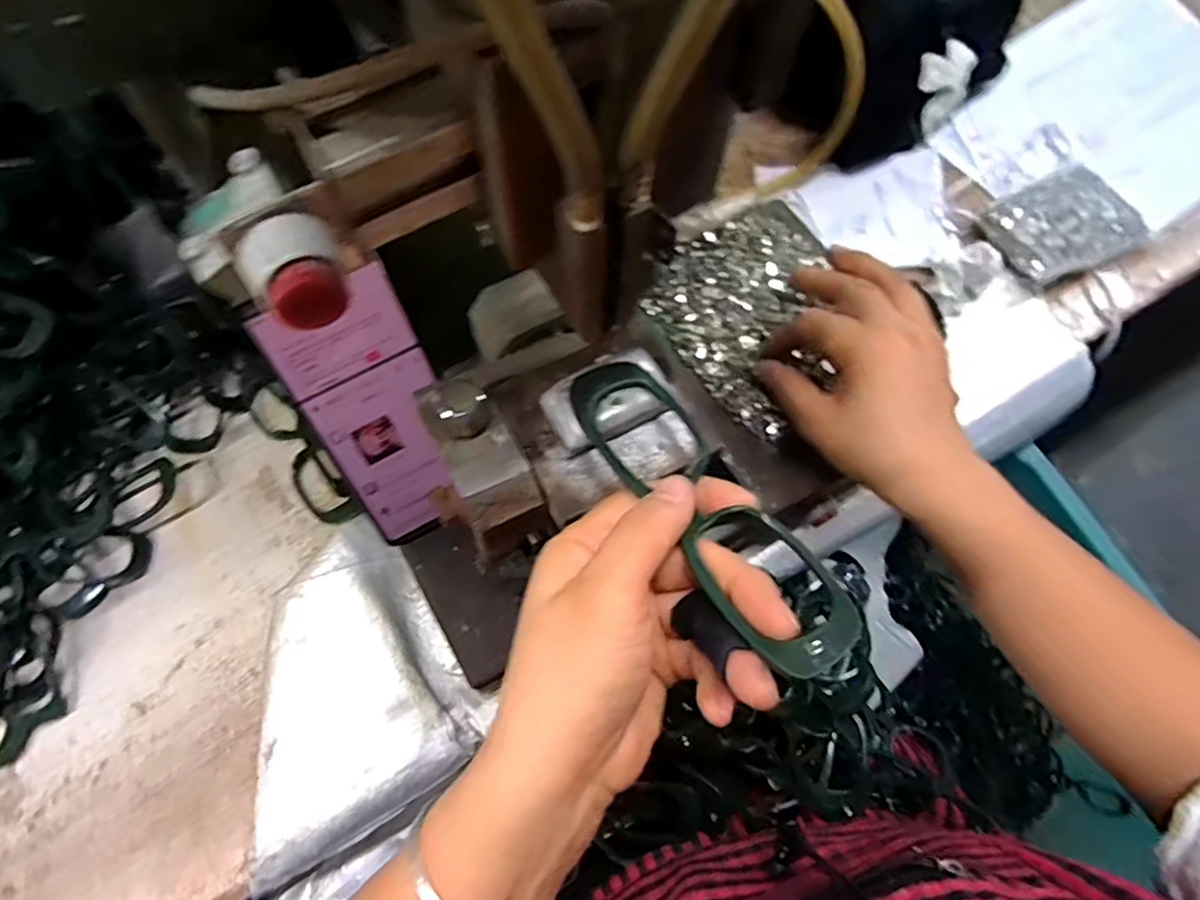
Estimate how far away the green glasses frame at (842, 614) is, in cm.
24.1
